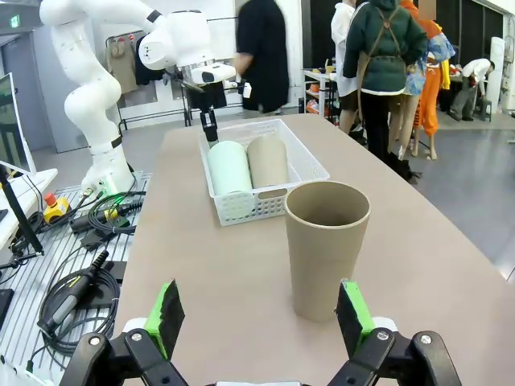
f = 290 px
> I'm about to grab the tan cup at (x=327, y=213). How wide is it, in meters? Return JSON.
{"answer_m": 0.070}
> I need the actual distance from the tan cup at (x=327, y=213) to the white basket at (x=263, y=203), not the on-screen one. (in meters) Return JSON.
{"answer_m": 0.193}
> closer one? the tan cup at (x=327, y=213) / the white basket
Return JSON.
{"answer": "tan cup"}
